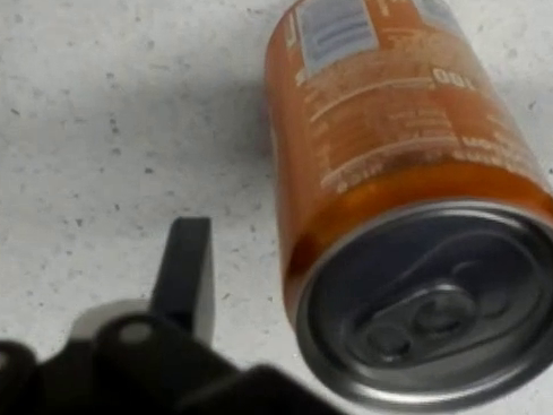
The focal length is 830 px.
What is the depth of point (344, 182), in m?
0.154
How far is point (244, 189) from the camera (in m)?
0.259
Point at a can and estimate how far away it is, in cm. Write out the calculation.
Location: (425, 233)
Opposite edges: (279, 232), (528, 149)
Apparent size = sqrt((528 - 279)^2 + (232 - 149)^2) = 262 px
Real size ≈ 5.1 cm
Depth = focal length * real size / apparent size = 830 * 5.1 / 262 = 16.2 cm
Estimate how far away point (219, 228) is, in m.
0.265
